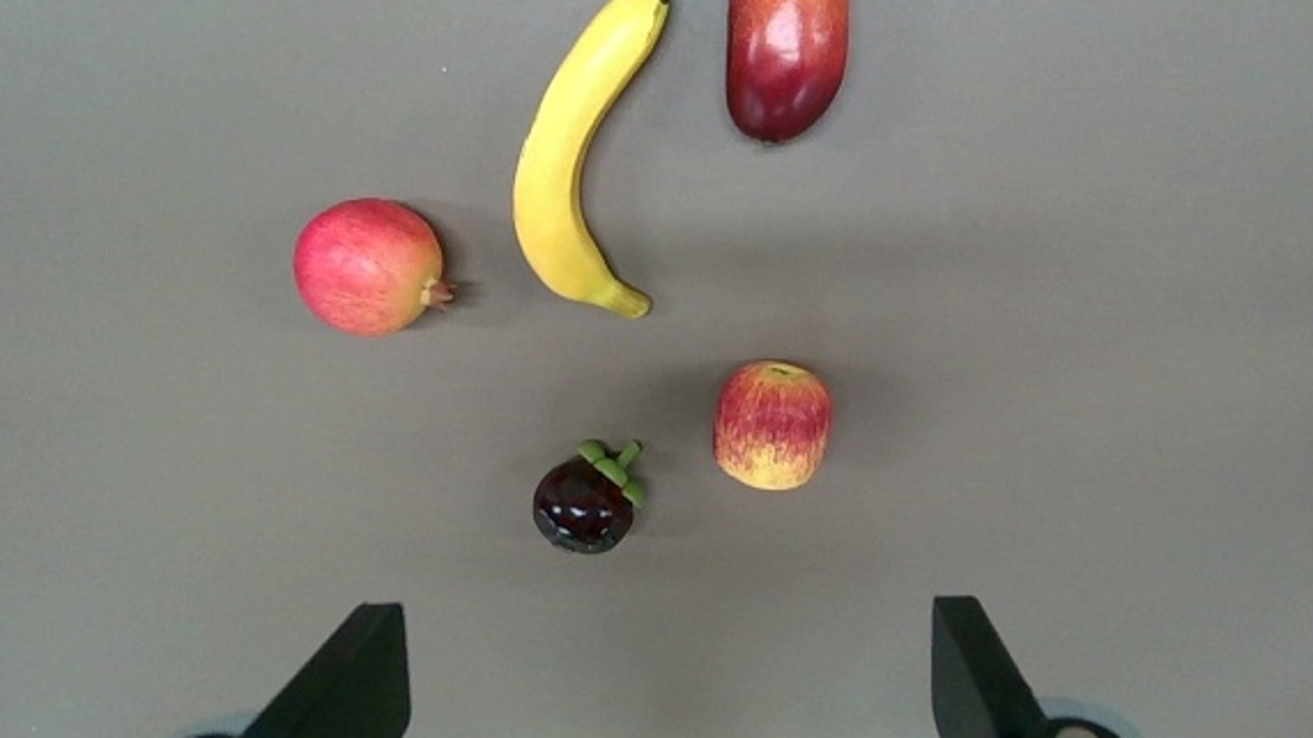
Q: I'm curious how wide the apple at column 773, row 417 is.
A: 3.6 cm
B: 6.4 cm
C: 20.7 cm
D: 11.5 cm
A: B
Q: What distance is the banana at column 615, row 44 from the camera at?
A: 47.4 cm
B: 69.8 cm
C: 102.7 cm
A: A
